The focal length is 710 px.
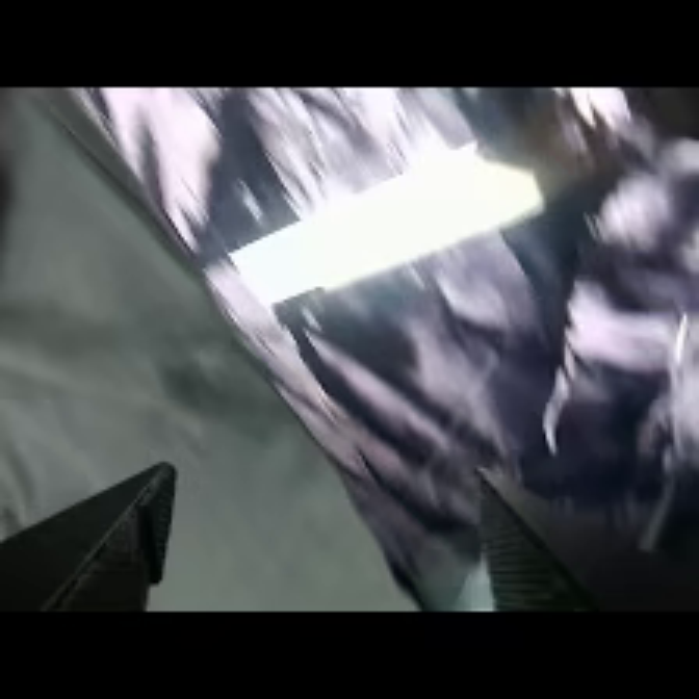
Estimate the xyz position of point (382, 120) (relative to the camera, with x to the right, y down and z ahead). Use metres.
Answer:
(0.025, -0.085, 0.227)

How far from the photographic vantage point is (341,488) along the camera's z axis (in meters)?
0.318

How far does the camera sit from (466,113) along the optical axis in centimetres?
21.4

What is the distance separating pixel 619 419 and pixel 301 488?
144mm

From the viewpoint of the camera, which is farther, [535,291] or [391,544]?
[391,544]

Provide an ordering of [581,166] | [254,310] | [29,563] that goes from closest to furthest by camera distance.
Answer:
[29,563]
[581,166]
[254,310]

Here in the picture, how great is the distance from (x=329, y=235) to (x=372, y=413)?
0.245ft

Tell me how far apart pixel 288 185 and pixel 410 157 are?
47 mm

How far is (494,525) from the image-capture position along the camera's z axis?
154 mm

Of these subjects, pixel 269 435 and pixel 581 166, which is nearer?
pixel 581 166

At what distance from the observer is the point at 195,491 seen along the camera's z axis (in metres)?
0.366

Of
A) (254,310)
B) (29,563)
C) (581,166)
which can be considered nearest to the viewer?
(29,563)

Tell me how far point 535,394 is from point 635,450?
0.123 ft

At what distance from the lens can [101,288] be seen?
323 millimetres

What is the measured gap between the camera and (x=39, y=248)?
1.076 ft

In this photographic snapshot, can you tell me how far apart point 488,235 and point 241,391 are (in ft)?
0.433

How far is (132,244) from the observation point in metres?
0.301

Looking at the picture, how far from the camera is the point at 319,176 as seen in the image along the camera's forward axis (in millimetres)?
246

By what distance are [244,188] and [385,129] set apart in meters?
0.060

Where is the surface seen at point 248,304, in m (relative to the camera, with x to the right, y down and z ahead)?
(-0.023, -0.034, 0.289)

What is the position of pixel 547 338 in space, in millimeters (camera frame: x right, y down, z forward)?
(81, -16, 237)

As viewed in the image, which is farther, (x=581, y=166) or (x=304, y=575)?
(x=304, y=575)

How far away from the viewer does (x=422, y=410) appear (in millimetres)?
275
